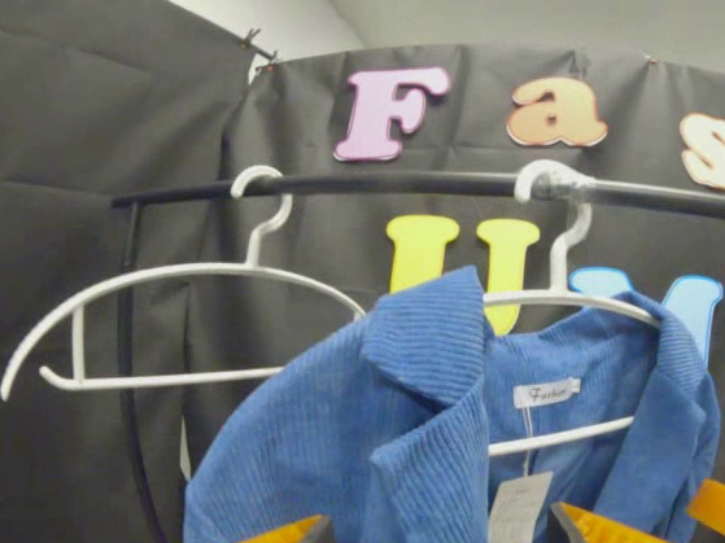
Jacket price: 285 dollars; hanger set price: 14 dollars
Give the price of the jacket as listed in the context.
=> 285 dollars
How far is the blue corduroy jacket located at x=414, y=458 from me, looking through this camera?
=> ~6.3 inches
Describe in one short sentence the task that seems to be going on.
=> The robot seems to be handling a garment on a clothes rack.
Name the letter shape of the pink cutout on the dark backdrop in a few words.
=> A capital letter F.
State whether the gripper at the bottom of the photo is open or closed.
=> It looks open.
